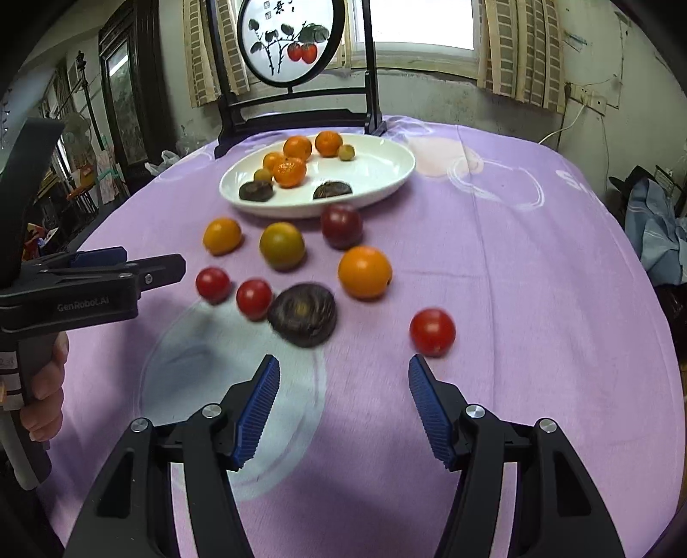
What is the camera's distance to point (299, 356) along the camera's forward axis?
0.171 meters

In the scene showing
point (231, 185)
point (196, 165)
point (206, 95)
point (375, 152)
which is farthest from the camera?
point (206, 95)

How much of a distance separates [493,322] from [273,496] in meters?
0.186

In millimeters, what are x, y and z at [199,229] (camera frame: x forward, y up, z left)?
(287, 79, 181)

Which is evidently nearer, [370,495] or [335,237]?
[370,495]

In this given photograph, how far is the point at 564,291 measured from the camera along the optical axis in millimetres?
178

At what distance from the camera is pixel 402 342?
172 mm

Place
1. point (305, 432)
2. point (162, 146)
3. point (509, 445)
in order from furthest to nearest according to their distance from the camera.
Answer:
point (162, 146), point (305, 432), point (509, 445)

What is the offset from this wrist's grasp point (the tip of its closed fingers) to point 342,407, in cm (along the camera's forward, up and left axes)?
(1.7, -3.2, 0.2)

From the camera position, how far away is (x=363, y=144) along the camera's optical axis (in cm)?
37.2

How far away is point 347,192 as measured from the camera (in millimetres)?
257

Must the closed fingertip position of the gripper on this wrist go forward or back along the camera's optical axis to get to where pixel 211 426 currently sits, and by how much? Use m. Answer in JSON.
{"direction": "back", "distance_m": 0.063}

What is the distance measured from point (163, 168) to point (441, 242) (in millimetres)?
1362

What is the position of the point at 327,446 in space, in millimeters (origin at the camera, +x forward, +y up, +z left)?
(131, -87, 10)

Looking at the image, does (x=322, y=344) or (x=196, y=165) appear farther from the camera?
(x=196, y=165)

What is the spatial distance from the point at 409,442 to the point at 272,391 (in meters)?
0.082

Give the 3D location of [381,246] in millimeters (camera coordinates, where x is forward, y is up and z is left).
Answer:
(237, 42, -33)

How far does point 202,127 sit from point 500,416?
1.713 metres

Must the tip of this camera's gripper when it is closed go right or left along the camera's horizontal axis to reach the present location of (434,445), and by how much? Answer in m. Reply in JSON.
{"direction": "right", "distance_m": 0.030}

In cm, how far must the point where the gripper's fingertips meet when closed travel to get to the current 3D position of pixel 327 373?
3.8

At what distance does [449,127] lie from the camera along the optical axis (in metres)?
0.448

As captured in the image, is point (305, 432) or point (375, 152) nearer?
point (305, 432)

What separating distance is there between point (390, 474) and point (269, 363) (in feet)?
0.290

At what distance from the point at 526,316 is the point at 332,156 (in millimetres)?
354

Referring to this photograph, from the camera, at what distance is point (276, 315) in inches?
6.71

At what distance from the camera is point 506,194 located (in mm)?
278

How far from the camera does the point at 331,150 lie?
0.366 m
